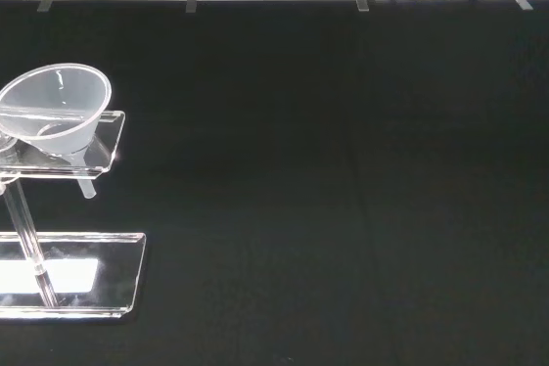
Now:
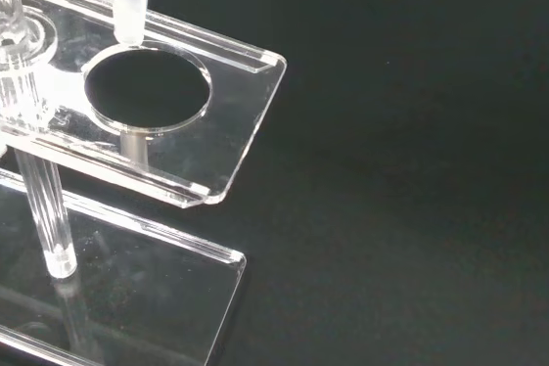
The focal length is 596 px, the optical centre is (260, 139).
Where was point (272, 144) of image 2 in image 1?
[147, 172]
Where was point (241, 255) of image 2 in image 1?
[142, 234]
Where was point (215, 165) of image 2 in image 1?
[102, 159]
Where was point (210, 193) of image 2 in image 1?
[104, 168]
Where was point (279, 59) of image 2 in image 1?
[121, 112]
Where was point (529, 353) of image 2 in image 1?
[311, 235]
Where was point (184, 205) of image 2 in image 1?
[93, 178]
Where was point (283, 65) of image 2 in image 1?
[123, 114]
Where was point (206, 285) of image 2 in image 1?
[126, 255]
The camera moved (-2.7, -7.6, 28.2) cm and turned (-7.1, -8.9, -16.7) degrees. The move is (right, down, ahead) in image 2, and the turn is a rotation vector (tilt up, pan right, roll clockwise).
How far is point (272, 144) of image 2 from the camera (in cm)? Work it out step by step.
Match in image 1: (147, 172)
Lens distortion: small
Corrected for the turn = (147, 172) rotated by (7.1, 8.9, 16.7) degrees = (246, 79)
Parallax in y = 79 − 144 = -65 px
Pixels from centre = 79 − 139 = -60 px
Depth = (focal length × move down − pixels from centre × move ahead) ÷ parallax = (596 × (-7.6) − (-60) × 28.2) ÷ (-65) = (-4529.6 − (-1692)) ÷ (-65) = -2837.6 ÷ (-65) = 43.7 cm
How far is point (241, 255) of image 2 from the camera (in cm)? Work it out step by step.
Match in image 1: (142, 234)
Lens distortion: small
Corrected for the turn = (142, 234) rotated by (7.1, 8.9, 16.7) degrees = (225, 136)
Parallax in y = 136 − 255 = -119 px
Pixels from centre = 136 − 139 = -3 px
Depth = (focal length × move down − pixels from centre × move ahead) ÷ parallax = (596 × (-7.6) − (-3) × 28.2) ÷ (-119) = (-4529.6 − (-84.6)) ÷ (-119) = -4445 ÷ (-119) = 37.4 cm
